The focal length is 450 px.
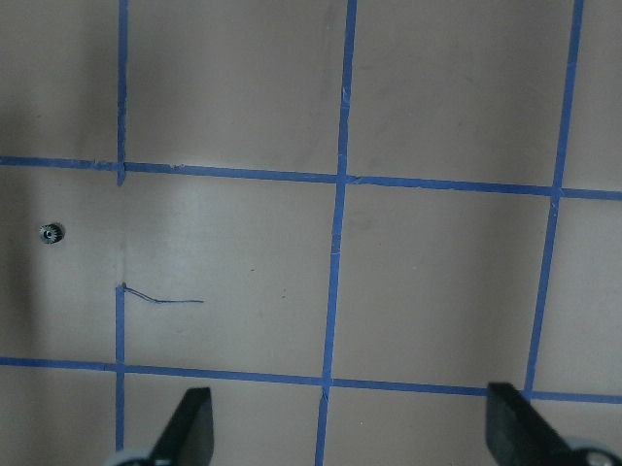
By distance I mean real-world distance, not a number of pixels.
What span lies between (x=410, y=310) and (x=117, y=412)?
1.228 ft

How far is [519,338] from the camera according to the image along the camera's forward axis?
52.4 cm

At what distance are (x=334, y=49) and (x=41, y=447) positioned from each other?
591 mm

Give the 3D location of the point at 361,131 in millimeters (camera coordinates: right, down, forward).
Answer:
(52, -111, 494)

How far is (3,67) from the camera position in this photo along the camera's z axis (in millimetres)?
491

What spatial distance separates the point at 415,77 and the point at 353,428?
1.352ft

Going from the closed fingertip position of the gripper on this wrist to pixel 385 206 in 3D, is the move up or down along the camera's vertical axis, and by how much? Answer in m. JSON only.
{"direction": "up", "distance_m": 0.088}

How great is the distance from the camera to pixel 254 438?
0.549m

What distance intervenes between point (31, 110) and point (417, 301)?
48.2 centimetres

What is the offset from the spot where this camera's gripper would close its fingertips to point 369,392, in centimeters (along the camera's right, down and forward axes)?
(5.6, 13.2, 37.7)

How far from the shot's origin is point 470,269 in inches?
20.21

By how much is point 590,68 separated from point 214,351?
522 millimetres

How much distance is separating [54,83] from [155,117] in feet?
0.382

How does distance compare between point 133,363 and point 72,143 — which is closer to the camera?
point 72,143

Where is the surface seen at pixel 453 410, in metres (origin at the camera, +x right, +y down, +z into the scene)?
(0.167, 0.211, 0.538)

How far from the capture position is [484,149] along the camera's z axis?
494mm

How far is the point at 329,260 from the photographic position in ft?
1.691

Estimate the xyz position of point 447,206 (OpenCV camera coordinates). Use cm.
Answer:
(15.0, -3.0, 50.4)

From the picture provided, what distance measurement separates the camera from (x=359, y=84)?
0.487 m

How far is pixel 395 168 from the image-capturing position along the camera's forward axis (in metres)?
0.499

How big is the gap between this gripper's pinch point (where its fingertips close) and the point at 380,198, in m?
0.363

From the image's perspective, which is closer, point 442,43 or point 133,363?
point 442,43

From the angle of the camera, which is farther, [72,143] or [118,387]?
[118,387]

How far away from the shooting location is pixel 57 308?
53.0cm

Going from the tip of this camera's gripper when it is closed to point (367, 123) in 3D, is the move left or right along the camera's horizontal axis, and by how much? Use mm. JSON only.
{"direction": "right", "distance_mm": 48}
